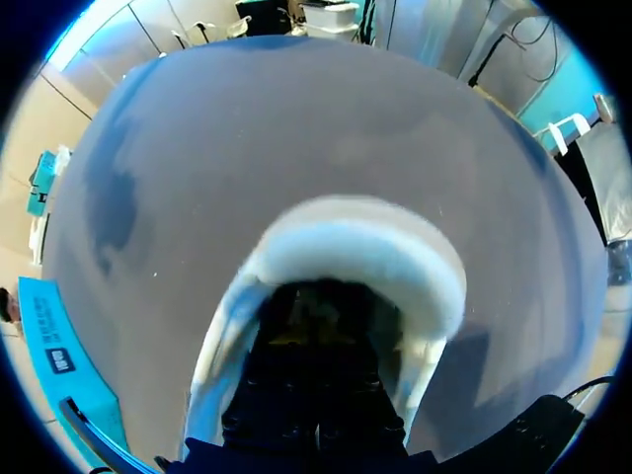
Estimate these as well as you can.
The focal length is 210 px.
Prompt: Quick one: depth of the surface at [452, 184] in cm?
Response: 15.2 cm

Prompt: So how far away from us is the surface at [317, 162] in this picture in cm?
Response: 16.3 cm

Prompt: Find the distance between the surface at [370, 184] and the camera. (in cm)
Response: 15.7 cm

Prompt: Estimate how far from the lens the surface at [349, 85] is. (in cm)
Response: 18.1 cm

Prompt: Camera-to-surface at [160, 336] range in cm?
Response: 14.5 cm

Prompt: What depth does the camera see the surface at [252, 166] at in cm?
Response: 16.7 cm

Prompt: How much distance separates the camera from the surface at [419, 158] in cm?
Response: 15.9 cm

